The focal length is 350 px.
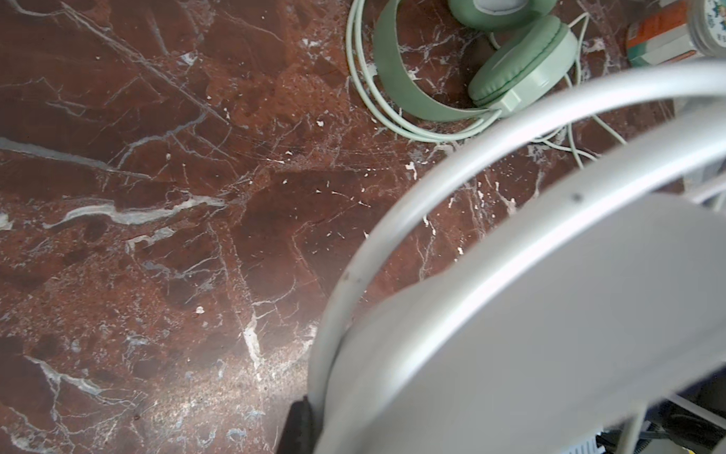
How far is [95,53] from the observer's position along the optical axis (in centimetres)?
24.6

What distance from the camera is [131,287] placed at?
0.835ft

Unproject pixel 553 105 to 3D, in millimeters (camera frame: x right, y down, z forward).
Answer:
(34, -21, 69)

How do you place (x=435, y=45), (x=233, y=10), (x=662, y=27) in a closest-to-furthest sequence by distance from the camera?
(x=233, y=10) < (x=435, y=45) < (x=662, y=27)

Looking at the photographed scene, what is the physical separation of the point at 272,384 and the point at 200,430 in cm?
6.5

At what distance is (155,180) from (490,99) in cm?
32.3

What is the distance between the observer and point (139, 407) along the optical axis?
0.256 m

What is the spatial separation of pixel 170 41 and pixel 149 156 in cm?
9.1

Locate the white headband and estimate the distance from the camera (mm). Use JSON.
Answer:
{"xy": [411, 83], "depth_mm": 329}

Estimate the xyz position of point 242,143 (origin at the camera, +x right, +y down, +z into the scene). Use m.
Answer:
(-0.107, -0.068, 0.298)

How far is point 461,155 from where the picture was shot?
0.241ft

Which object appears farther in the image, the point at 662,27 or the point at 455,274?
the point at 662,27

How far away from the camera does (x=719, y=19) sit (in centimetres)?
51.5

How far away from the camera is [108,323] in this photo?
24.7 centimetres

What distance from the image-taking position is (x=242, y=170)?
0.976 feet

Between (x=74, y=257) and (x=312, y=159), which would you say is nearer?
(x=74, y=257)

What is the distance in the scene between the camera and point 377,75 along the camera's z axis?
36.7 cm

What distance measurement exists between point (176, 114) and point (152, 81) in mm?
29
